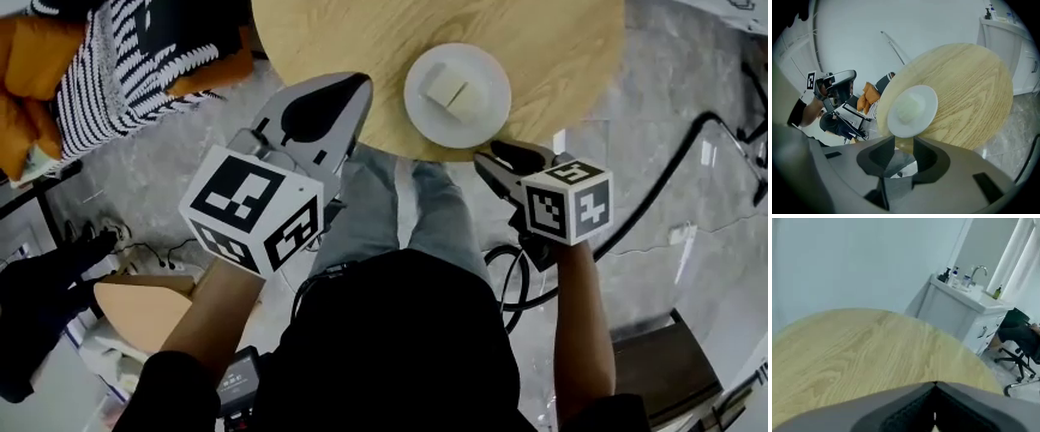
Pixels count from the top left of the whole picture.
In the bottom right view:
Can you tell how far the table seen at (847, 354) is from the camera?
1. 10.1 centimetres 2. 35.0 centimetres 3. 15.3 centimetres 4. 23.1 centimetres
2.
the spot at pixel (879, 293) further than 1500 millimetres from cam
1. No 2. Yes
1.
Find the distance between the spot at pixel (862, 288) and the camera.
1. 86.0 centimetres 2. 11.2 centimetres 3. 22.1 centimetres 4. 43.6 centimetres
1.
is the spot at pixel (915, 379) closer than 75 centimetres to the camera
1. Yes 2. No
1.
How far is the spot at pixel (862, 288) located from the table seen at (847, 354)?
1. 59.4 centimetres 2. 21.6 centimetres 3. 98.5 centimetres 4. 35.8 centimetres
1.
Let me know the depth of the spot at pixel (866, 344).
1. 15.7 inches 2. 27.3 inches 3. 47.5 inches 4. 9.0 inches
1.
